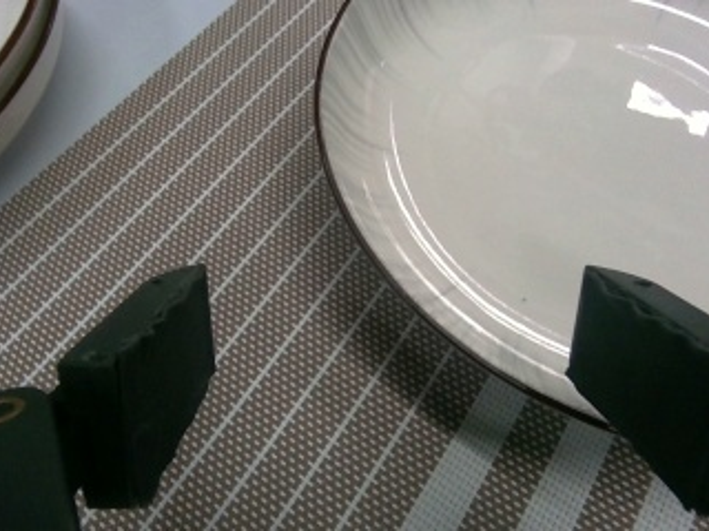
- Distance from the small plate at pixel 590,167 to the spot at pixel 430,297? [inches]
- 3.1in
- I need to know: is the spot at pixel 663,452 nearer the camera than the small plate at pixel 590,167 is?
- Yes
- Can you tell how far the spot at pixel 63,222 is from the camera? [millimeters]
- 148mm
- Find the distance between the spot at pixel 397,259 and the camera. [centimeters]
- 12.1cm
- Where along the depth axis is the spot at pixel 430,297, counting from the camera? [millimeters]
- 116mm
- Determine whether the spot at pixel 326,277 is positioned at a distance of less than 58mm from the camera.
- No
